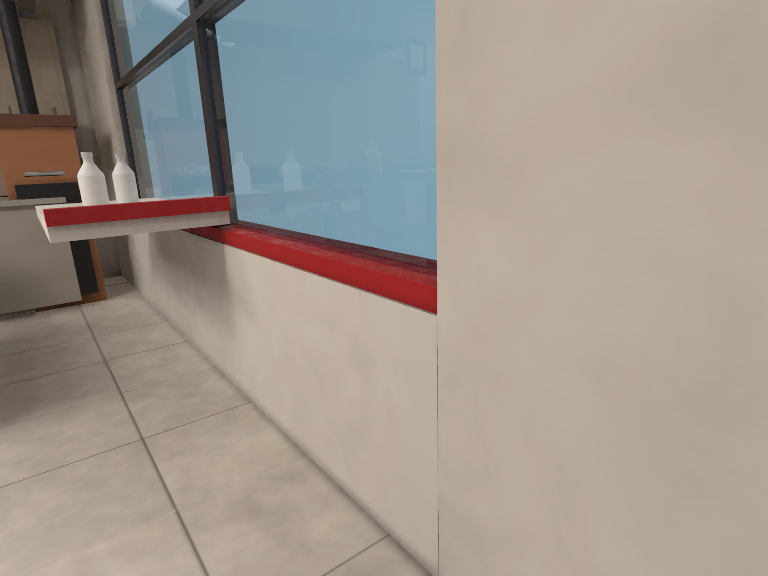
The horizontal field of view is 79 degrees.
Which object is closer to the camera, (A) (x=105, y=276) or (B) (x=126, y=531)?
(B) (x=126, y=531)

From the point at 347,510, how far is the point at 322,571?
222 millimetres

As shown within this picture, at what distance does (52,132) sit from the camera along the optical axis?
342.4cm

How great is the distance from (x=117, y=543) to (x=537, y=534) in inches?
45.96

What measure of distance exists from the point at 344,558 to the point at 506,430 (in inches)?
26.36

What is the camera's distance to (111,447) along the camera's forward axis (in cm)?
178.8

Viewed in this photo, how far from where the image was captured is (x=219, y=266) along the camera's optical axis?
6.921ft

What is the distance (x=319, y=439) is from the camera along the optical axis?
158.7cm

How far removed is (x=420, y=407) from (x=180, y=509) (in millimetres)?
898

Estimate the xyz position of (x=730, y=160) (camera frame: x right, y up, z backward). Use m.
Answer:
(0.394, 0.145, -0.532)

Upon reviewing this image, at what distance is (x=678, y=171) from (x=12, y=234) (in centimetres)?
405.0

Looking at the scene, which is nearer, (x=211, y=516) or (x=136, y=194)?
(x=211, y=516)

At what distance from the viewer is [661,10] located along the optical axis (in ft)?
1.830

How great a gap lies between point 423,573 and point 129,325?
2.753m

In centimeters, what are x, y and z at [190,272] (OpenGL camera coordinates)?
(-105.1, 8.4, -253.7)

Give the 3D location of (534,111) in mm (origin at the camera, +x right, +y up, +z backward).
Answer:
(231, 270, -716)

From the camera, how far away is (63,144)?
3477 mm

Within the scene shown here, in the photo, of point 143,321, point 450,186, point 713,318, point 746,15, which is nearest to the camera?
point 746,15

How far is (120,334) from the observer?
3.019m

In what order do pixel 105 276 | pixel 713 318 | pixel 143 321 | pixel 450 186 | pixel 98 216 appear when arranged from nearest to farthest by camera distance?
pixel 713 318 < pixel 450 186 < pixel 98 216 < pixel 143 321 < pixel 105 276

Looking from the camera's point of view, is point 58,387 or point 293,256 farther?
point 58,387

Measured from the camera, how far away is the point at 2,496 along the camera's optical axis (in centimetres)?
153.7

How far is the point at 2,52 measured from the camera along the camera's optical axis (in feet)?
12.530
